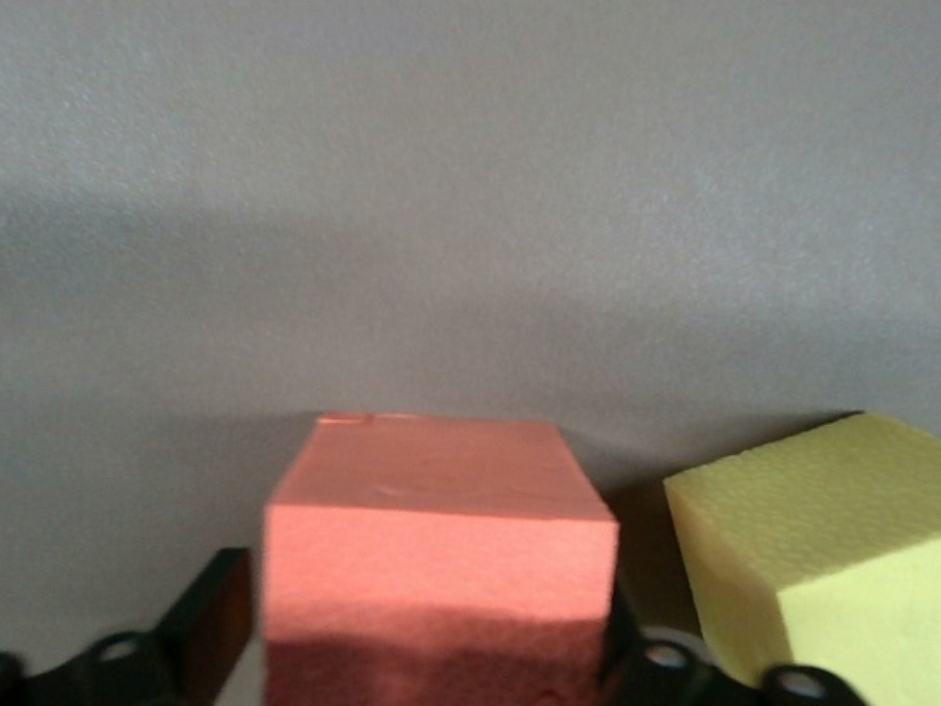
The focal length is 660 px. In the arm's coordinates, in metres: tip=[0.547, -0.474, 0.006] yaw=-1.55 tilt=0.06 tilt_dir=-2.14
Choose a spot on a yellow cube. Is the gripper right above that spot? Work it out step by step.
Yellow cube: pixel (858, 568)
Spot straight below the gripper: (412, 596)
Error right in the picture ≈ 0.082 m
Error up in the picture ≈ 0.025 m
Picture right, in the arm's axes = (cos(yaw), sin(yaw)) = (cos(-1.55), sin(-1.55)) = (0.021, -1.000)
Picture up, in the arm's axes = (-sin(yaw), cos(yaw)) = (1.000, 0.021)
Move = error right × picture right + error up × picture up = 0.082 × (0.021, -1.000) + 0.025 × (1.000, 0.021) = (0.027, -0.081) m
Goal = tip + move = (0.547, -0.474) + (0.027, -0.081) = (0.574, -0.555) m
Length of the move = √(0.027² + (-0.081)²) = 0.085 m
Lined up (within 0.02 m)? 0.085 ≥ 0.02, so no
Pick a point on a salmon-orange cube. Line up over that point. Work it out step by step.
Salmon-orange cube: pixel (437, 587)
Spot straight below the gripper: (412, 596)
Error right in the picture ≈ 0.006 m
Error up in the picture ≈ 0.028 m
Picture right, in the arm's axes = (cos(yaw), sin(yaw)) = (cos(-1.55), sin(-1.55)) = (0.021, -1.000)
Picture up, in the arm's axes = (-sin(yaw), cos(yaw)) = (1.000, 0.021)
Move = error right × picture right + error up × picture up = 0.006 × (0.021, -1.000) + 0.028 × (1.000, 0.021) = (0.028, -0.005) m
Goal = tip + move = (0.547, -0.474) + (0.028, -0.005) = (0.575, -0.479) m
Length of the move = √(0.028² + (-0.005)²) = 0.028 m
Lined up already (within 0.02 m)? 0.028 ≥ 0.02, so no
